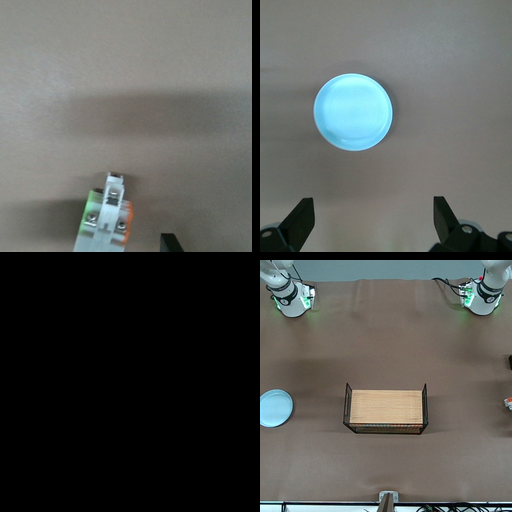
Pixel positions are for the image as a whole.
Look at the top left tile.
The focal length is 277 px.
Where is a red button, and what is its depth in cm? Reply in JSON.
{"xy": [101, 238], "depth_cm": 17.0}
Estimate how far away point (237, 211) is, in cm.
19.9
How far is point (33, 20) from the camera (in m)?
0.189
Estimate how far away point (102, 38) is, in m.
0.188
